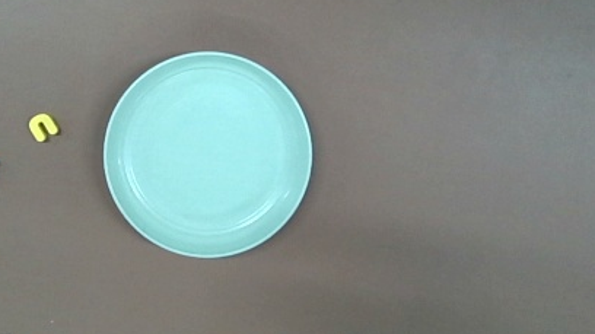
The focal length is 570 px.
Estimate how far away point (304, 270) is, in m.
0.582
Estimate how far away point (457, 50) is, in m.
0.555
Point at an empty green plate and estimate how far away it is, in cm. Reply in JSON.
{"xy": [206, 153], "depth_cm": 56.0}
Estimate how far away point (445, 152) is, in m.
0.569
